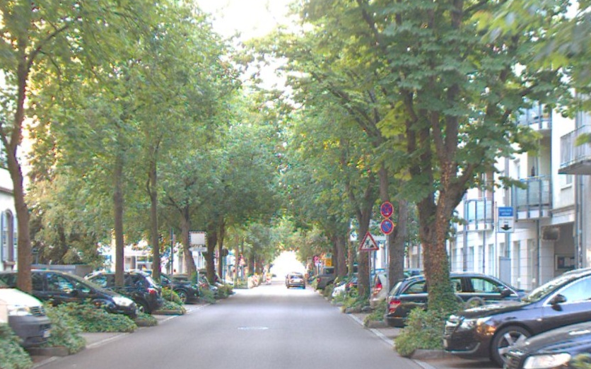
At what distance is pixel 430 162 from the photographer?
72.1 feet

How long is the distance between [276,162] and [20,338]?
158 ft

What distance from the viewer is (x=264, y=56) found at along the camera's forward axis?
30870mm

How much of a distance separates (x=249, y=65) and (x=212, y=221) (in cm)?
4079

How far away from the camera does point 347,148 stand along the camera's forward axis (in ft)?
132

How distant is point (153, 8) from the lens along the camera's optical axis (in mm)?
20297

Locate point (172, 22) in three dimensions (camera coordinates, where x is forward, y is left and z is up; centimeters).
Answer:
(2479, 263, 329)

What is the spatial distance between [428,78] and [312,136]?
20213 millimetres

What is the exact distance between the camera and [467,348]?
59.2ft

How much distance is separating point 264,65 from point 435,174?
420 inches

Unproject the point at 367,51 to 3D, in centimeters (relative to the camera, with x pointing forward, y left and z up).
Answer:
(2409, -150, 263)

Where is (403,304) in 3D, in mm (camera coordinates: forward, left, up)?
(26773, -2539, -2698)

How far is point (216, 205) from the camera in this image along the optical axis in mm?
70661

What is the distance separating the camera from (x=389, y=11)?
1973 cm

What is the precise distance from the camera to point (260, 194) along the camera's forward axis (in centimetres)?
6858

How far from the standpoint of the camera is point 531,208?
39530mm
